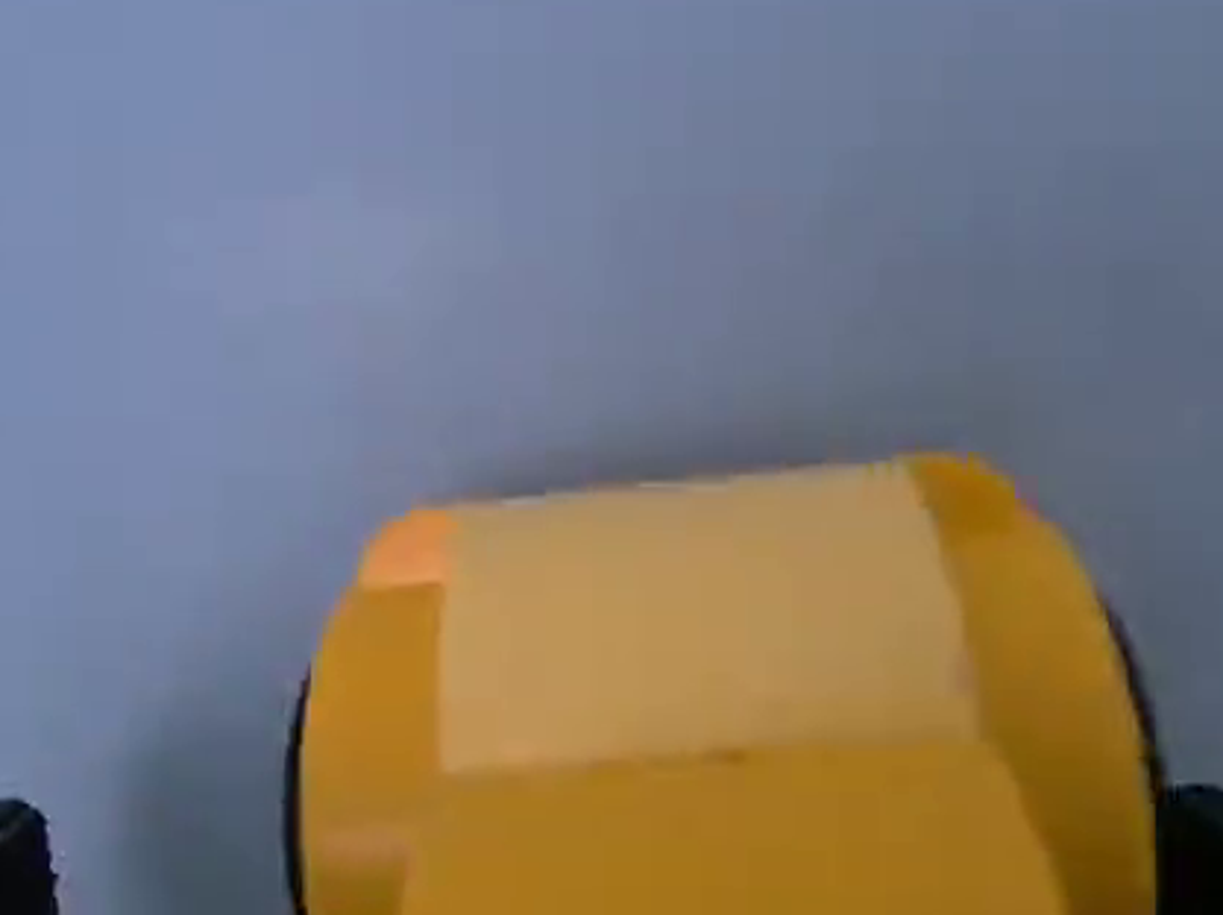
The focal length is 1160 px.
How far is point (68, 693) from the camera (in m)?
0.12
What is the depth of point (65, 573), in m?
0.12
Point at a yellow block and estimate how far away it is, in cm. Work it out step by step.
Location: (746, 611)
Endpoints: (440, 634), (955, 597)
Size in pixels = sqrt((955 - 440)^2 + (634 - 597)^2) = 516 px
True size ≈ 3.5 cm
Distance = focal length * true size / size in pixels = 1160 * 3.5 / 516 = 7.9 cm
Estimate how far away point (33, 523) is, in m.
0.12
